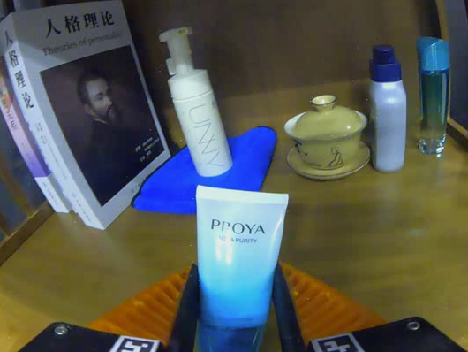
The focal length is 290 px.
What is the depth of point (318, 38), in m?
0.32
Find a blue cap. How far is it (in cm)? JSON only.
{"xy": [386, 70], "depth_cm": 21.2}
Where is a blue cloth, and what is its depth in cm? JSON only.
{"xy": [230, 179], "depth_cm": 27.6}
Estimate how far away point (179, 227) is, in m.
0.25
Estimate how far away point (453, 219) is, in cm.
16.7
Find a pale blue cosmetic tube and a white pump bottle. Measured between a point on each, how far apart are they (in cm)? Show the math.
Pale blue cosmetic tube: at (235, 275), depth ~ 11.8 cm
White pump bottle: at (197, 111), depth ~ 29.0 cm
Offset in the image plane ~ 11.1 cm
Depth offset = 29.0 - 11.8 = 17.2 cm
Distance = sqrt(offset in the image plane**2 + depth offset**2) = sqrt(11.1**2 + 17.2**2) = 20.5 cm
